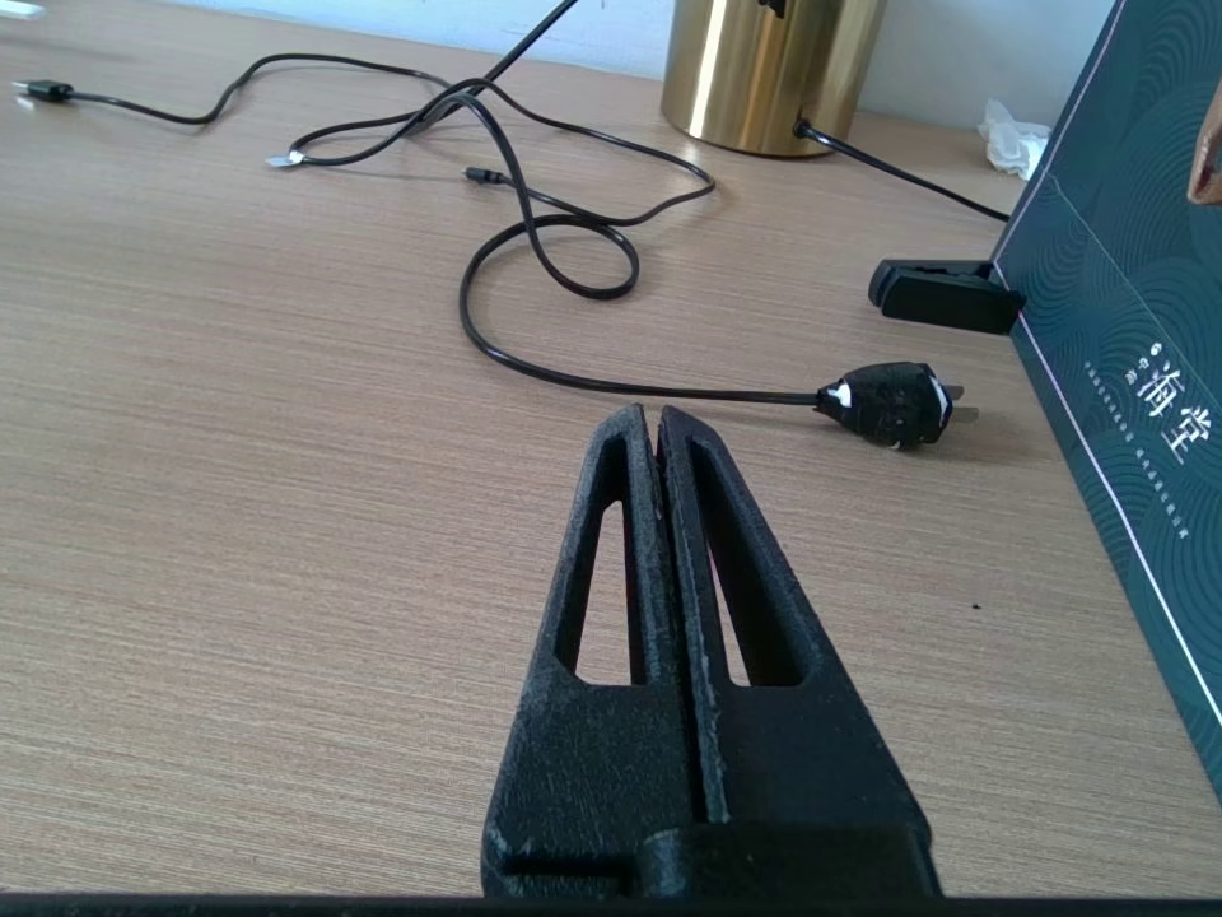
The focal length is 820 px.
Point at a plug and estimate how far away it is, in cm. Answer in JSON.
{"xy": [889, 399], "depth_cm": 30.8}
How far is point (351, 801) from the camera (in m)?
0.19
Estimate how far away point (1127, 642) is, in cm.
25.5
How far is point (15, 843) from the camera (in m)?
0.17
